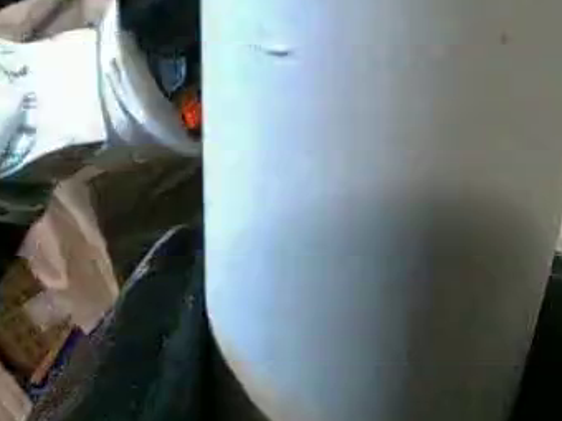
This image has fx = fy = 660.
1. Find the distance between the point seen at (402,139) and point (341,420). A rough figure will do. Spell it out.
Three centimetres
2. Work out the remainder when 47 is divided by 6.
5
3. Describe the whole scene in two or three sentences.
A smooth white surface, shaded toward the bottom, takes up the middle and right of the view. On the left is a jumble of brown paper-like material, dark fabric-like material and a white round-rimmed item with something orange inside it. The image is blurry, and the upper left is brightly lit.
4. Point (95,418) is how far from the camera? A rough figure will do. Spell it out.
Six centimetres
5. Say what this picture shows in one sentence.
A large, smooth white object with a rounded lower edge fills much of a blurry close-up, with a clutter of bags, paper and dark material to its left.
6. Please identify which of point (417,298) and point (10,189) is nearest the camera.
Point (417,298)
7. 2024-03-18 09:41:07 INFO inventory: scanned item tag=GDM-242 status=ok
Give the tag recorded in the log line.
GDM-242
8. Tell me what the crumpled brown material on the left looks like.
It looks like brown paper, perhaps from a paper bag.
